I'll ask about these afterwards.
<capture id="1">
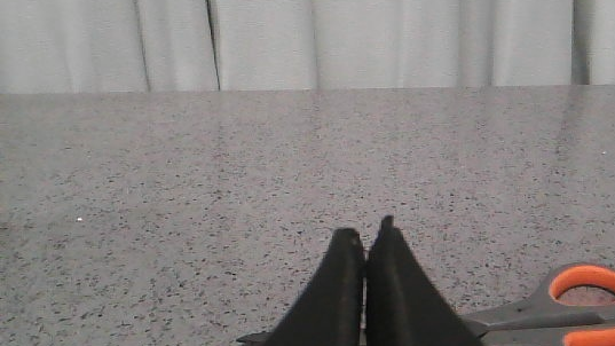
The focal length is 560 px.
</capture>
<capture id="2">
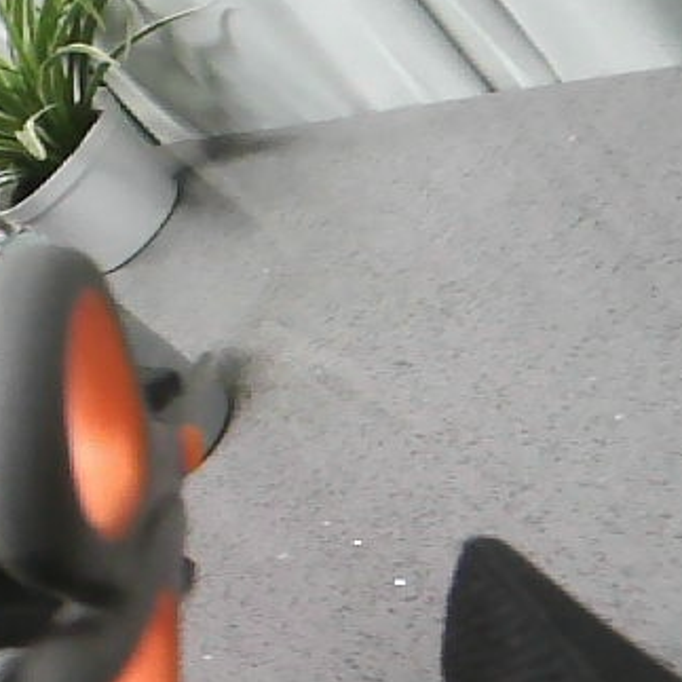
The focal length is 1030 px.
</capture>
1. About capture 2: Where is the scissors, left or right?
left
